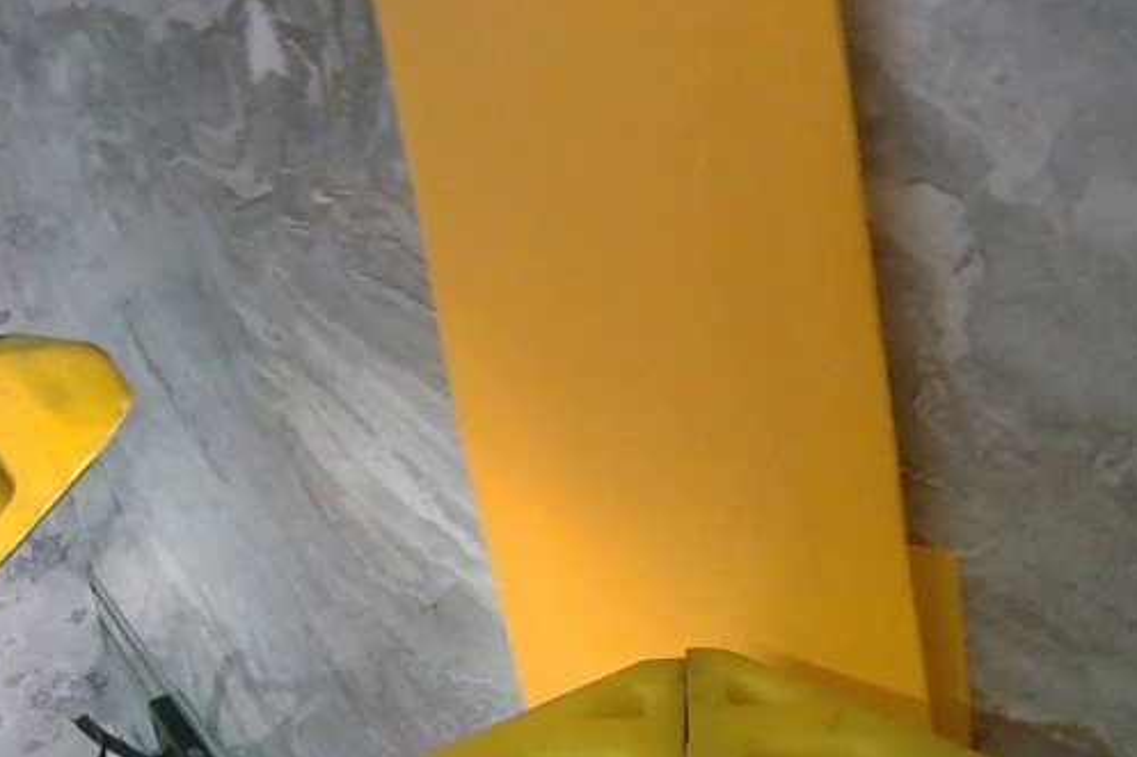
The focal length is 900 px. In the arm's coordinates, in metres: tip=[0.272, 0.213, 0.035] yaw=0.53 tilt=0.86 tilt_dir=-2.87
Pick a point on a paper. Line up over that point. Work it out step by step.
Paper: at (641, 245)
Going straight down, the gripper lands at: (793, 638)
Gap right in the picture ≈ -0.025 m
Gap up in the picture ≈ 0.044 m
Picture right, in the arm's axes = (cos(yaw), sin(yaw)) = (cos(0.53), sin(0.53)) = (0.863, 0.506)
Picture up, in the arm's axes = (-sin(yaw), cos(yaw)) = (-0.506, 0.863)
Move = gap right × picture right + gap up × picture up = -0.025 × (0.863, 0.506) + 0.044 × (-0.506, 0.863) = (-0.044, 0.025) m
Goal = tip + move = (0.272, 0.213) + (-0.044, 0.025) = (0.228, 0.238) m
Length of the move = √((-0.044)² + 0.025²) = 0.051 m
Lined up to begin with (within 0.02 m)? 0.051 ≥ 0.02, so no
